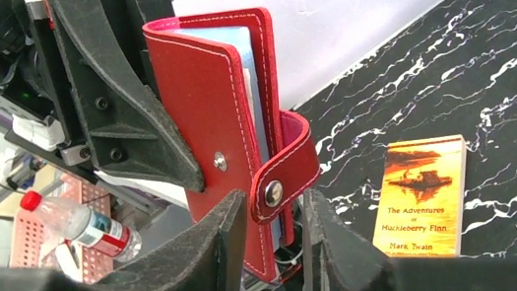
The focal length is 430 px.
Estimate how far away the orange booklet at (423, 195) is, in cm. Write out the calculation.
Physical size ≈ 10.5 cm
Endpoints: (381, 193), (461, 198)
Size in pixels = sqrt((461 - 381)^2 + (198 - 193)^2) = 80 px
Depth = focal length * physical size / size in pixels = 430 * 10.5 / 80 = 56.4 cm
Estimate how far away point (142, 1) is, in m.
0.227
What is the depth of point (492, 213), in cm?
51.2
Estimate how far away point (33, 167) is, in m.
1.180
